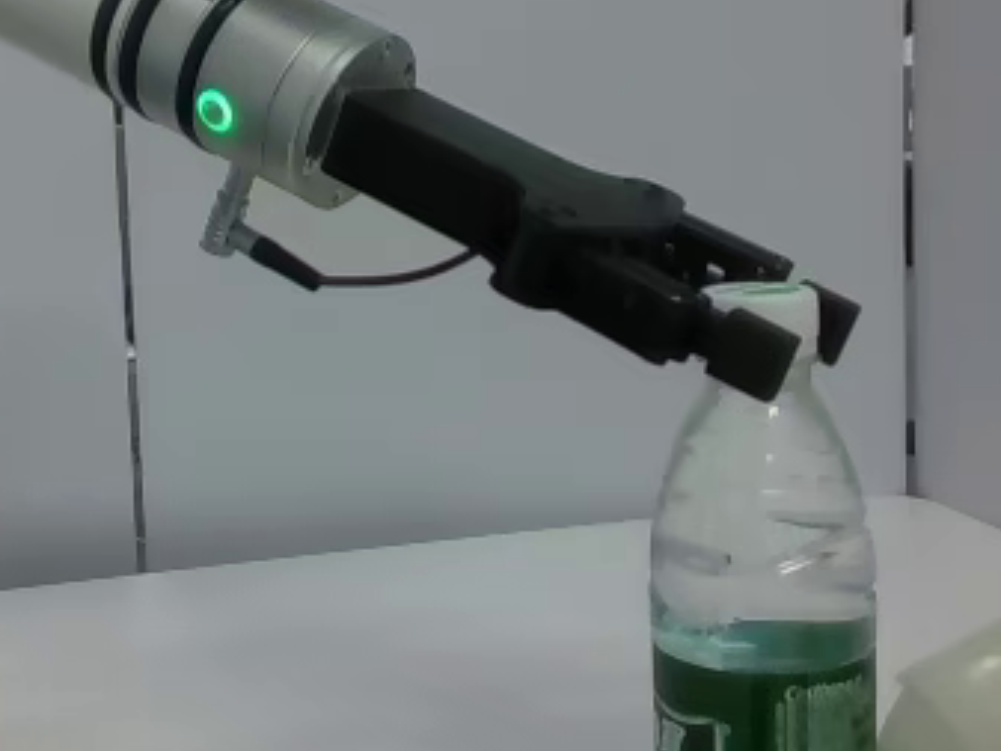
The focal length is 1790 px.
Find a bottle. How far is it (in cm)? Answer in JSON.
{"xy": [758, 535], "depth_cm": 46.5}
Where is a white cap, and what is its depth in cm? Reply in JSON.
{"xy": [785, 304], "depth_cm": 46.6}
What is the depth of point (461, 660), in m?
0.715
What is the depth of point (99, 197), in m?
0.859
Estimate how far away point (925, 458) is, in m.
0.943
